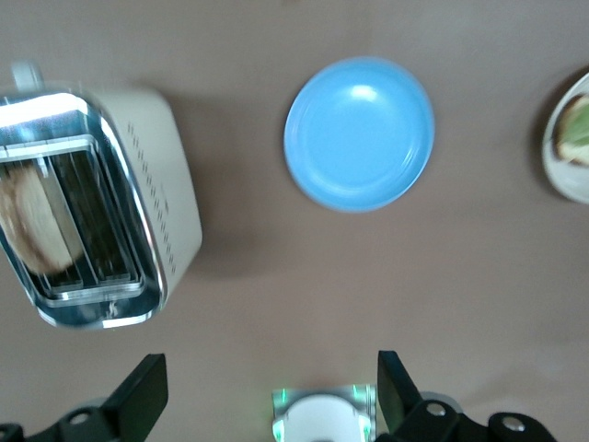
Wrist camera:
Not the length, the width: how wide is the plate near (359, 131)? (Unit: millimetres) Approximately 201 mm.
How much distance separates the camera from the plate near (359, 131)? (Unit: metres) Approximately 0.488 m.
